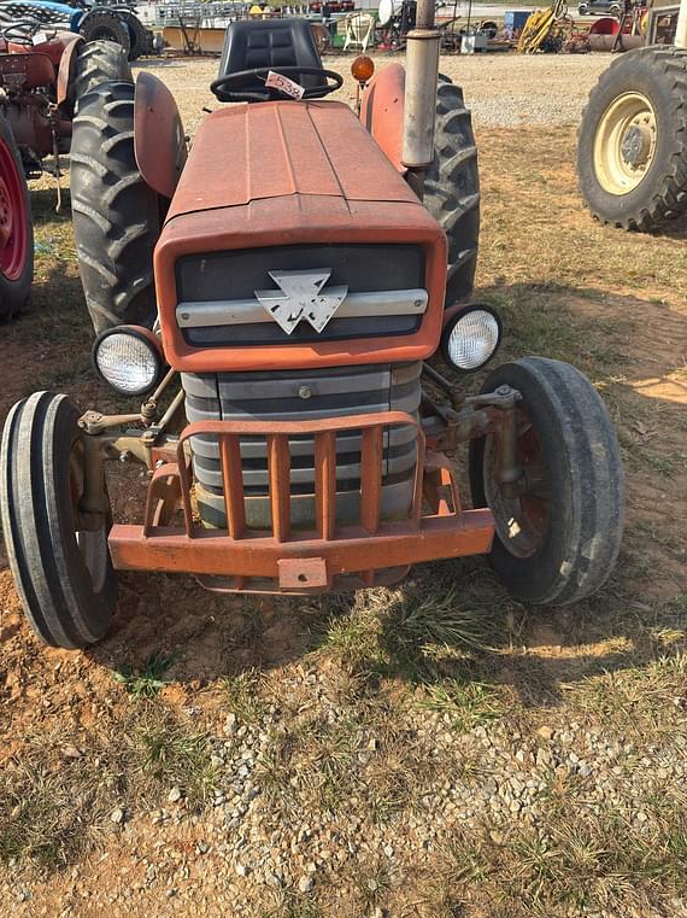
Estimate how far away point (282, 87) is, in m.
3.406
